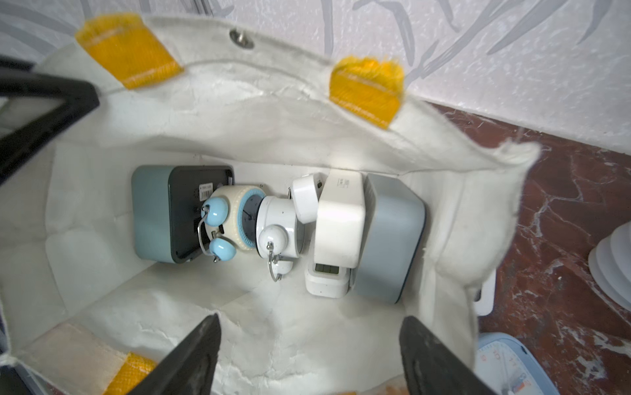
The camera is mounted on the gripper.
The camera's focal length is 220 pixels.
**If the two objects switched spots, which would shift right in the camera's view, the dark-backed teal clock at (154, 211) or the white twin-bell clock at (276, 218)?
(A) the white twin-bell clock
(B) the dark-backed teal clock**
B

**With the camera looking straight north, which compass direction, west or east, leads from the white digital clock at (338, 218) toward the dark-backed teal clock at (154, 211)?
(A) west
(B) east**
A

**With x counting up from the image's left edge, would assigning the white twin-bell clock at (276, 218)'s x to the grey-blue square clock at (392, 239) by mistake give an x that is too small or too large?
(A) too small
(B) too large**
A

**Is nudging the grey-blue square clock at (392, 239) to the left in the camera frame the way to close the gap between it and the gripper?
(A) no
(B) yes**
B

